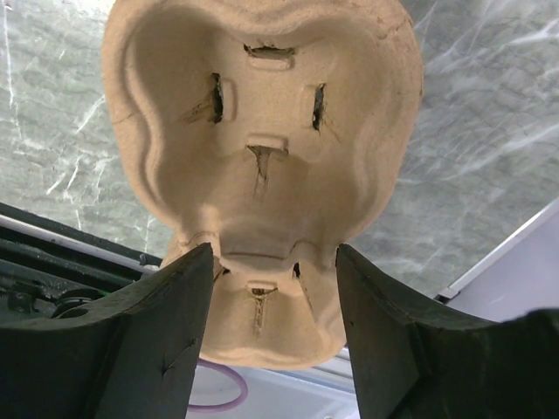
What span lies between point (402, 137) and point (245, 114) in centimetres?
6.9

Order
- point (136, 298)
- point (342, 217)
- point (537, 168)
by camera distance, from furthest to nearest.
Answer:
point (537, 168), point (342, 217), point (136, 298)

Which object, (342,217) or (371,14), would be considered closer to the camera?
(371,14)

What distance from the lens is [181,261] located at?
0.118 meters

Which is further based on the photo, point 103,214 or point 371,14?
point 103,214

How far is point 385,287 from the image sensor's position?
0.306 ft

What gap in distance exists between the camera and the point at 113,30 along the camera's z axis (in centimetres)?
10.2

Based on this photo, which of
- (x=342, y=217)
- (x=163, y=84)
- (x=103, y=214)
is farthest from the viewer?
(x=103, y=214)

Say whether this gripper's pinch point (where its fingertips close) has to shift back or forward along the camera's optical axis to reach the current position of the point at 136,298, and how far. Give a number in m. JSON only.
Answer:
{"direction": "back", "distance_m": 0.063}

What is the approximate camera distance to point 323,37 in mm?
119

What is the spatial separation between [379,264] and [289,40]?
18.1cm

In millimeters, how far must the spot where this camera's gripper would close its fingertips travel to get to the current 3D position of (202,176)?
44

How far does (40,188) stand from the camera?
0.221 metres

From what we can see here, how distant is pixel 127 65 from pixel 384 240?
188 mm

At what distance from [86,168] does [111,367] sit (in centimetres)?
18.0

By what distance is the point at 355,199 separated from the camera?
13.3 cm

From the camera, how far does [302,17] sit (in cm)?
9.9

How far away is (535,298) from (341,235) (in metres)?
0.207

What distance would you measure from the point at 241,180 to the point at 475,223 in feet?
0.543

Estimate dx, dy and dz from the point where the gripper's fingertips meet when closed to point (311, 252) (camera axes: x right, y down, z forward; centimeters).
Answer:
(1.6, 0.1, 0.0)

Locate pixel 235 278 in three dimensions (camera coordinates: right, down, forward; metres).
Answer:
(-0.033, 0.046, 0.225)

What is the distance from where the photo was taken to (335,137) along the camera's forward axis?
5.47 inches

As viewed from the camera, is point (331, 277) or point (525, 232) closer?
point (331, 277)

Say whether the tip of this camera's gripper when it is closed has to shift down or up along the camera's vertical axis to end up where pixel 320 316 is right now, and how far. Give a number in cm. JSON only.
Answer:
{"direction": "down", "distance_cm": 4.2}

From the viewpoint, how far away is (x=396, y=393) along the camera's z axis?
68 millimetres

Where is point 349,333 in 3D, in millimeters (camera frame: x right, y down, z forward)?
(22, 43, 116)

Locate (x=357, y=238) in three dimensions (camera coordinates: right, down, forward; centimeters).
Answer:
(4.9, 2.2, 23.7)
